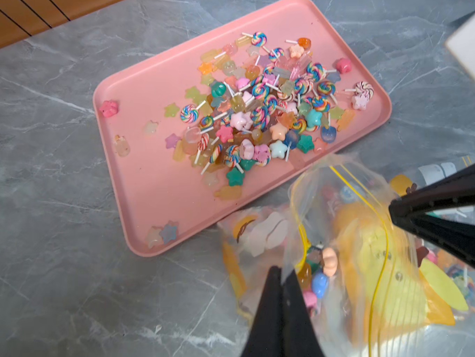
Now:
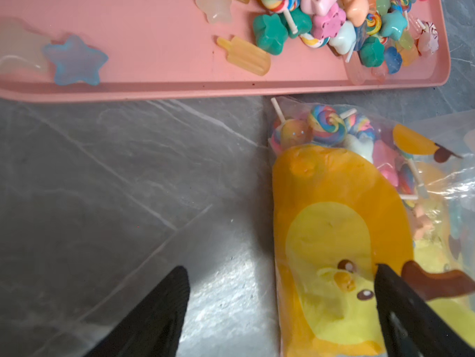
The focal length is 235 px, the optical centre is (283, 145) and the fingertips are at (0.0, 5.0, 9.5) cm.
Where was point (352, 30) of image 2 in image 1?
[281, 144]
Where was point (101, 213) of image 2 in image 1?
[188, 288]
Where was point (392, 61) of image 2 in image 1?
[326, 136]
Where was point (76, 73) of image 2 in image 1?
[169, 236]
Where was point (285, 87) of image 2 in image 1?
[252, 196]
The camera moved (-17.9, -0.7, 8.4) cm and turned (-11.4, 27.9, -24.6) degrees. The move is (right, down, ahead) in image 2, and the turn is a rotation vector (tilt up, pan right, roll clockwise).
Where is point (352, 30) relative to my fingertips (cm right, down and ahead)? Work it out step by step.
Match in image 1: (281, 144)
Lens distortion: small
Without the rotation = (281, 144) rotated by (11.4, -27.9, 24.6) degrees = (170, 66)
Shift in x = 170 - 352 = -182 px
Pixels from centre = 170 - 283 = -113 px
Depth = (focal length * move right - pixels from centre * move ahead) / shift = (235 * (-17.9) - (-113) * 8.4) / (-182) = (-4206.5 - (-949.2)) / (-182) = -3257.3 / (-182) = 17.9 cm
Right of the camera ~ 5.3 cm
Down from the camera ~ -8.2 cm
From the fingertips = (right, down, depth) - fingertips = (5.3, -8.2, 17.9) - (0.0, 5.0, 9.5) = (5.3, -13.2, 8.4) cm
Is that point where the fingertips would close? no
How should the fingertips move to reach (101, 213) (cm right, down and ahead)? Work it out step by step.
Match in image 1: (188, 288)
Lens distortion: small
Without the rotation = (188, 288) rotated by (11.4, -27.9, 24.6) degrees = (-44, 183)
Shift in x = -44 - 101 = -145 px
Pixels from centre = -44 - 283 = -327 px
Depth = (focal length * move right - pixels from centre * move ahead) / shift = (235 * (-17.9) - (-327) * 8.4) / (-145) = (-4206.5 - (-2746.8)) / (-145) = -1459.7 / (-145) = 10.1 cm
Right of the camera = (x - centre x) * depth / focal length = (101 - 283) * 10.1 / 235 = -7.8 cm
Down from the camera = (y - centre y) * depth / focal length = (213 - 145) * 10.1 / 235 = 2.9 cm
From the fingertips = (right, down, depth) - fingertips = (-7.8, 2.9, 10.1) - (0.0, 5.0, 9.5) = (-7.8, -2.1, 0.6) cm
Is that point where the fingertips would close? no
